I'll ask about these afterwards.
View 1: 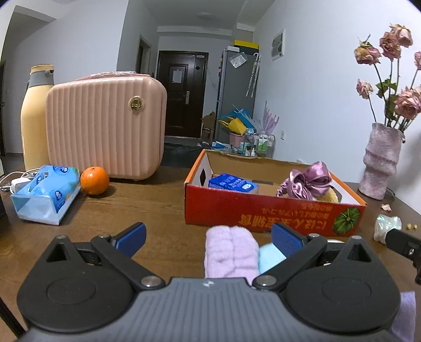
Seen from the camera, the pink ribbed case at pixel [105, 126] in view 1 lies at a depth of 37cm.
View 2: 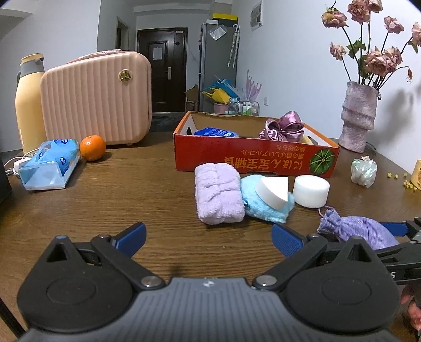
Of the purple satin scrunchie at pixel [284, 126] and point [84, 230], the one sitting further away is the purple satin scrunchie at pixel [284, 126].
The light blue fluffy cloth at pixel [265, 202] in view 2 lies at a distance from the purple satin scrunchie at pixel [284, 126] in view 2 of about 21cm.
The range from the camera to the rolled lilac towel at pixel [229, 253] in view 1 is 19cm.
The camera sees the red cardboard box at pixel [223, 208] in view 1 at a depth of 29cm.
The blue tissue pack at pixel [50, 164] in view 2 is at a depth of 26cm.
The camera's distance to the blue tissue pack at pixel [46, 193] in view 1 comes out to 23cm.
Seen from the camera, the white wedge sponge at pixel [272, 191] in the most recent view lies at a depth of 22cm.
